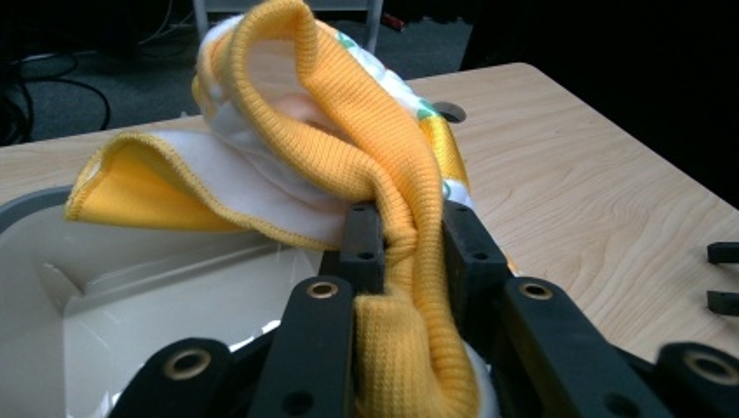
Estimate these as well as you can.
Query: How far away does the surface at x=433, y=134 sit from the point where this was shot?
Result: 14.1 centimetres
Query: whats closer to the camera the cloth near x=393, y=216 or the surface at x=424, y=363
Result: The surface at x=424, y=363
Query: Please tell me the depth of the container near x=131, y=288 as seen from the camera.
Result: 27.7 centimetres
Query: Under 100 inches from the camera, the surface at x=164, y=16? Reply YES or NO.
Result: YES
